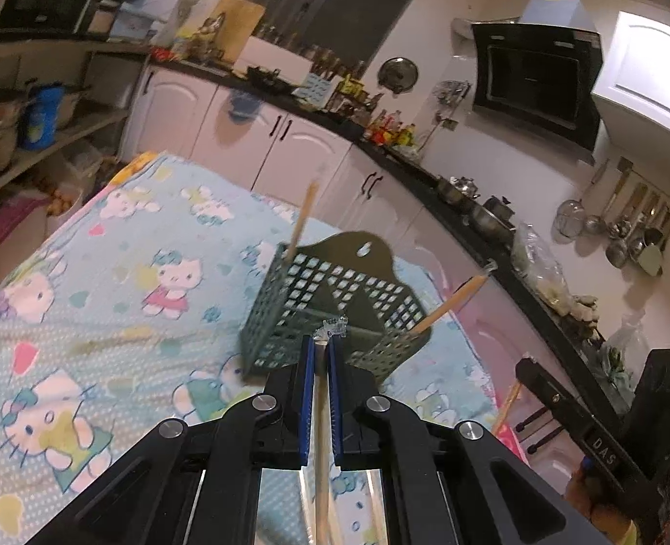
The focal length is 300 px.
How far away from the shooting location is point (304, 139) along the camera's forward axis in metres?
1.53

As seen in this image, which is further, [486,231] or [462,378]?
[486,231]

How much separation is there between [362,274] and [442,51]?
2.41 meters

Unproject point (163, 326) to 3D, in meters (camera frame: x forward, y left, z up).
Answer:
(0.268, 0.175, -0.055)

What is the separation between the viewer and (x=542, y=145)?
111.9cm

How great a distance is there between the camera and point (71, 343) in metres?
0.18

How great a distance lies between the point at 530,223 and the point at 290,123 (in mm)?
1304

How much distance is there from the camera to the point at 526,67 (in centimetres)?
97.7

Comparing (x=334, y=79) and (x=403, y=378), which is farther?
(x=334, y=79)

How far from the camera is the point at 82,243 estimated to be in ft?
0.89

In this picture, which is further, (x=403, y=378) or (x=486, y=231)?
(x=486, y=231)

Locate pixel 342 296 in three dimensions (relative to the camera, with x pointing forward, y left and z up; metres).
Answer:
(0.340, -0.009, -0.027)

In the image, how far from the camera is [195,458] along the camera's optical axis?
0.06 m

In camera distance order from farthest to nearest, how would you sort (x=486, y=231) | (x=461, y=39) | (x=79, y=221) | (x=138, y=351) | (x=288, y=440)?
(x=461, y=39) > (x=486, y=231) > (x=79, y=221) > (x=138, y=351) > (x=288, y=440)

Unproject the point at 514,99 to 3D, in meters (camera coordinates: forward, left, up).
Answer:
(1.158, -0.946, 0.893)

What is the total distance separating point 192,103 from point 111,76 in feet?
1.70

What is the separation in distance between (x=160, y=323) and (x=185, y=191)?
0.32 m

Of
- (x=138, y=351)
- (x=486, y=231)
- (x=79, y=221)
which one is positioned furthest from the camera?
(x=486, y=231)

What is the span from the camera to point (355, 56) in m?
1.78

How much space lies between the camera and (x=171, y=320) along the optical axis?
11.07 inches

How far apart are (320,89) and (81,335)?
6.961 ft

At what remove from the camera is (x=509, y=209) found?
115.8cm

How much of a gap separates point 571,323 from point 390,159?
992 millimetres
